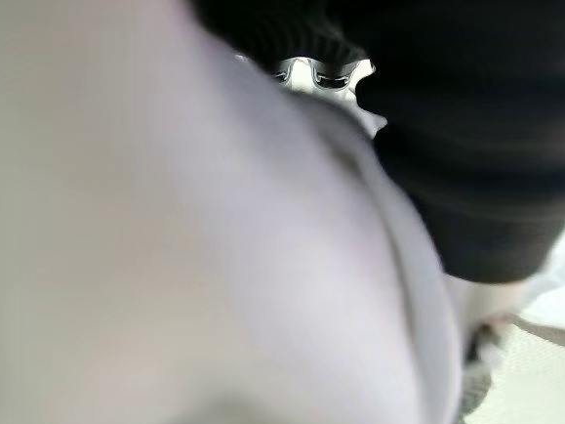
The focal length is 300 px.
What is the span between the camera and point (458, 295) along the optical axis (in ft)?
0.219

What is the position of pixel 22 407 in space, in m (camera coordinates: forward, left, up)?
(0.044, 0.037, -0.028)

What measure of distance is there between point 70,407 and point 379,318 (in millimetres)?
51

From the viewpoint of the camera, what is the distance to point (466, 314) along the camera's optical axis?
6.9cm

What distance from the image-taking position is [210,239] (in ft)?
0.176

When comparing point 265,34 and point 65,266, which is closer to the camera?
point 65,266

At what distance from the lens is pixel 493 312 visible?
69 millimetres

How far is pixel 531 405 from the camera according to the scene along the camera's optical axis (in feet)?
0.422

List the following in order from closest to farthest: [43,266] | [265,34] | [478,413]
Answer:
[43,266], [265,34], [478,413]

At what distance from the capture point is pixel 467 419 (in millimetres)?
124

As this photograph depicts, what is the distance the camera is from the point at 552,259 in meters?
0.108

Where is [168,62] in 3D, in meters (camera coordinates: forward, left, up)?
(0.054, 0.019, 0.025)

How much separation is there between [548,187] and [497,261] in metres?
0.017

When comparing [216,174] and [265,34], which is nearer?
[216,174]

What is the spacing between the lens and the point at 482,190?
0.052 m

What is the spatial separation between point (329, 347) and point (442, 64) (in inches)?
1.99

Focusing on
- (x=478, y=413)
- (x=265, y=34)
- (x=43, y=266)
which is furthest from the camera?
(x=478, y=413)

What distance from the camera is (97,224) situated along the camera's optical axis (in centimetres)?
5.1

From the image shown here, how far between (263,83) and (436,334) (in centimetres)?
6.3

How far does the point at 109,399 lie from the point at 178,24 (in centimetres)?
6.2

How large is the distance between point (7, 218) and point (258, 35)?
0.067 meters

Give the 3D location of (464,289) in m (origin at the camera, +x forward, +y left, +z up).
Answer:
(0.067, -0.040, -0.017)
